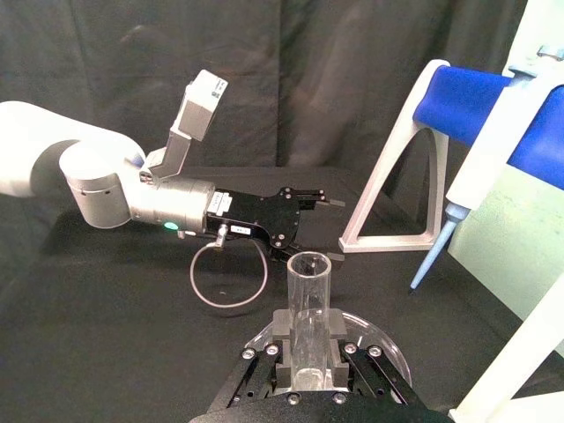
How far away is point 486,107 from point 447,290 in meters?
0.253

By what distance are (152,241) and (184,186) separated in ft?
0.596

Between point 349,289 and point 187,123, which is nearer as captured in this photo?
point 187,123

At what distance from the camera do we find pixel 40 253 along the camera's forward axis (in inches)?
18.14

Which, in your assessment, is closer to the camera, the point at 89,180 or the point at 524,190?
the point at 89,180

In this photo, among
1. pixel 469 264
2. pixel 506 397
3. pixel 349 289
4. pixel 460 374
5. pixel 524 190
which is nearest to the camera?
pixel 506 397

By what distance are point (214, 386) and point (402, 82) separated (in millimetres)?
710

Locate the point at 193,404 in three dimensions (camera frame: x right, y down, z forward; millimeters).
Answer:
(-76, 167, 299)

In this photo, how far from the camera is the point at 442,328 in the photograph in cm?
41.2

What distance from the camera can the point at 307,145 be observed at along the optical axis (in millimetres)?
815

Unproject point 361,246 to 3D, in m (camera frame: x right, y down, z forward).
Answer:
(0.123, 0.052, 0.531)

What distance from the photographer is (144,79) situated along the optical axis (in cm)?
68.0

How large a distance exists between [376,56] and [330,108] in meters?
0.140

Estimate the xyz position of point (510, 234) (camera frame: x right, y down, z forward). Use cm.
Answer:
(51.5, 5.1, 77.3)

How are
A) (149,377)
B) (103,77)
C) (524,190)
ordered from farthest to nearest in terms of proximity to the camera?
(524,190) > (103,77) > (149,377)

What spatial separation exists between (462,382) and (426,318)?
8.7 centimetres

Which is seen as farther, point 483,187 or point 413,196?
point 413,196

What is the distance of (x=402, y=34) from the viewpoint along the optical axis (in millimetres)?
712

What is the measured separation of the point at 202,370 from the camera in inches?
12.98

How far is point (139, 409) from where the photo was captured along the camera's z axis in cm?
29.2

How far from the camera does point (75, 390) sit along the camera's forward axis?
11.88 inches

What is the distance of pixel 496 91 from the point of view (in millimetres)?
325

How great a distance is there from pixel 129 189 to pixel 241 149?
0.456 metres
